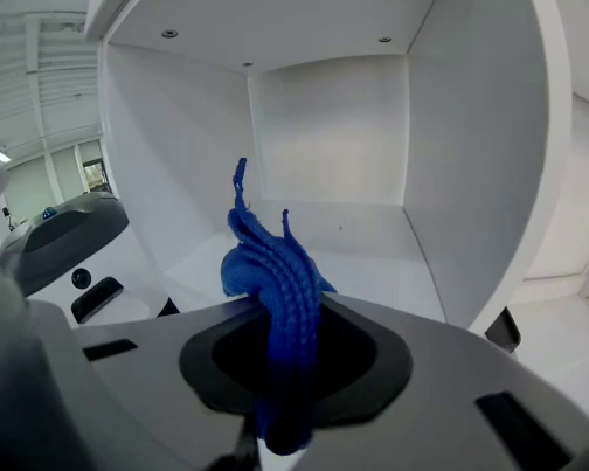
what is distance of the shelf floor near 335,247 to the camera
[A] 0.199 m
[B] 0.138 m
[A]
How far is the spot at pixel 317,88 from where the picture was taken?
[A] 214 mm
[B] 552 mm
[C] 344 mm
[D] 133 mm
[A]
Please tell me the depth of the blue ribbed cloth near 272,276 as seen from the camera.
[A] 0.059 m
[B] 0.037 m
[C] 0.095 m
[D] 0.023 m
[C]
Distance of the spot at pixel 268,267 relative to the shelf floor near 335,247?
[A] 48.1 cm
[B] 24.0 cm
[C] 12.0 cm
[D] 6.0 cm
[C]
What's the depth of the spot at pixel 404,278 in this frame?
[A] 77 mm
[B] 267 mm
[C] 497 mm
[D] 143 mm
[D]
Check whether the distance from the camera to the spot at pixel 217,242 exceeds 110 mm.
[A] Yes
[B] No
[A]
